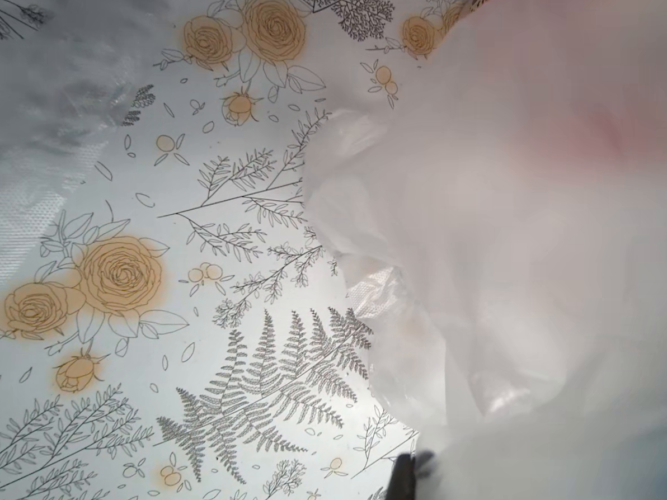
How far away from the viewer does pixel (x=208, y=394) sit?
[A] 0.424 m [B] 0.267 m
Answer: [B]
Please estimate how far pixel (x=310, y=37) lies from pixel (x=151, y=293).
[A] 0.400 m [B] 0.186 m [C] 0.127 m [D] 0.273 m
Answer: [B]
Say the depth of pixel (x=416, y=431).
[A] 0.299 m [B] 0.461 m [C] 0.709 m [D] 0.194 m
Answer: [A]
